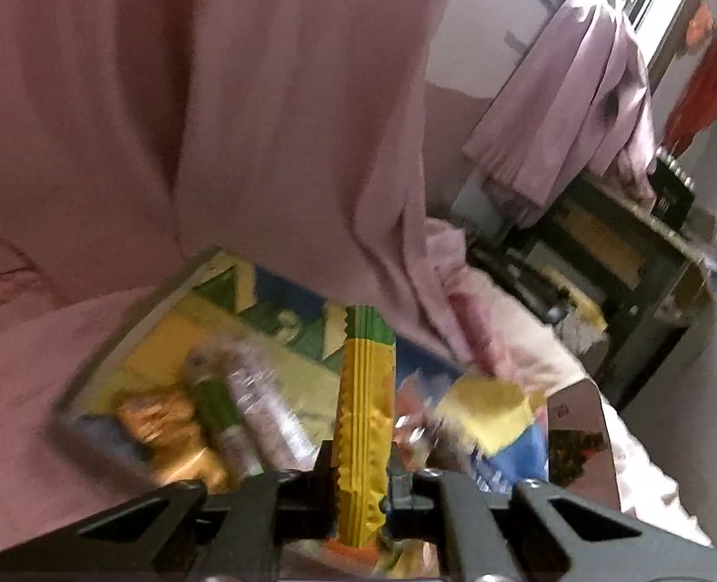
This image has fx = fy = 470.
Point to the shallow grey rectangular tray.
Answer: 69,427
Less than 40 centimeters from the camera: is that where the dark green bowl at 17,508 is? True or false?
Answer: Not visible
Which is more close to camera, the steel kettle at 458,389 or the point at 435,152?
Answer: Can't see any steel kettle
Measure how far the point at 430,511 and the point at 302,118 are from each other. Report lengths in cm.
Answer: 47.9
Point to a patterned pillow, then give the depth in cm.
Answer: Not in frame
